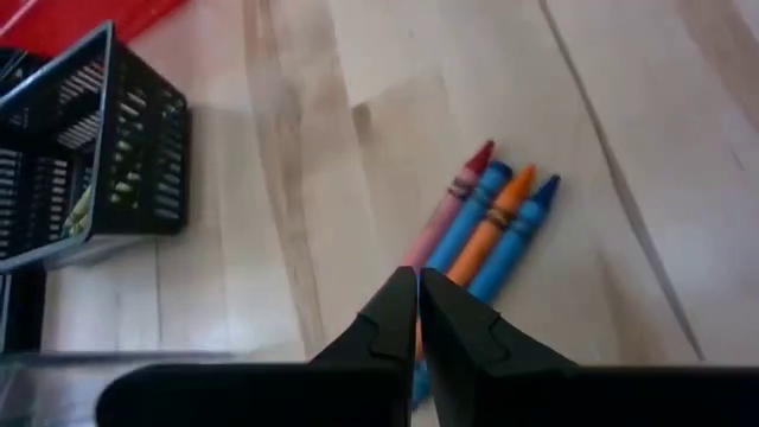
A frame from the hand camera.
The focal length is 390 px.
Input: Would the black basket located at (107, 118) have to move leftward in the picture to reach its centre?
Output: no
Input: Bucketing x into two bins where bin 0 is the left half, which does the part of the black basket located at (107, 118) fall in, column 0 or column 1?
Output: column 0
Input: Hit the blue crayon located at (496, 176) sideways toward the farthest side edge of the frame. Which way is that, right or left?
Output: left
